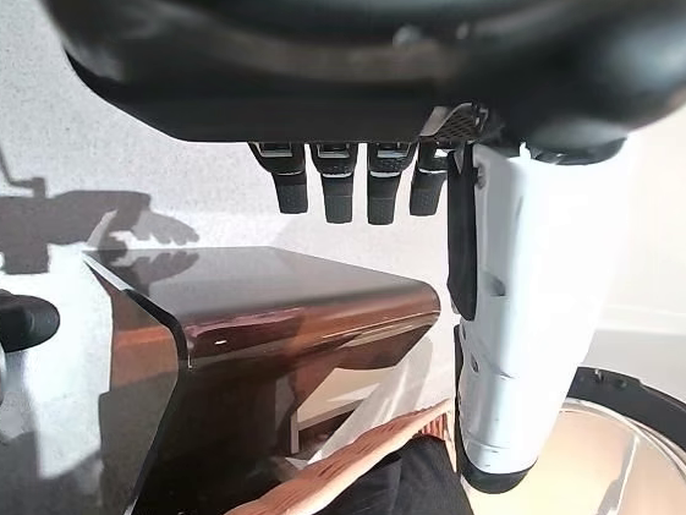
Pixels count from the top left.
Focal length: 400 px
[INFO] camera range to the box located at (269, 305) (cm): 29
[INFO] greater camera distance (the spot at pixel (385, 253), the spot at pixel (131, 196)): spot at pixel (385, 253)
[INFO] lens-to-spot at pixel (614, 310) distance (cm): 144
